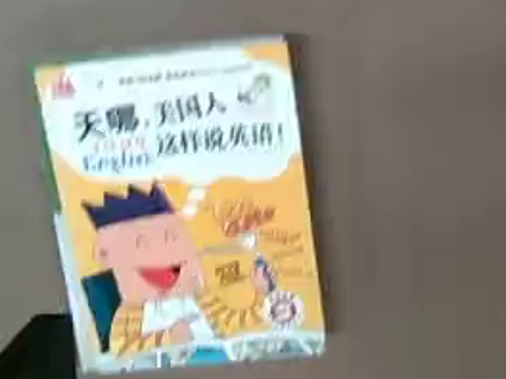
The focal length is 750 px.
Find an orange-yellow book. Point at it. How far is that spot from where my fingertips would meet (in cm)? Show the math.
Where the fingertips would meet: pixel (297, 328), depth ≈ 15.6 cm
Orange-yellow book: pixel (173, 152), depth ≈ 52.3 cm
Forward = object depth - fingertip depth = 52.3 - 15.6 = 36.7 cm
Right of the fingertips ≈ -10.7 cm
Down from the fingertips ≈ -0.5 cm
Total distance = √(forward² + right² + down²) = √(36.7² + (-10.7)² + (-0.5)²) = 38.2 cm
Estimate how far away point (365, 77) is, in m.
0.543
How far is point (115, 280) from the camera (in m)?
0.544
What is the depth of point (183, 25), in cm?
53.4
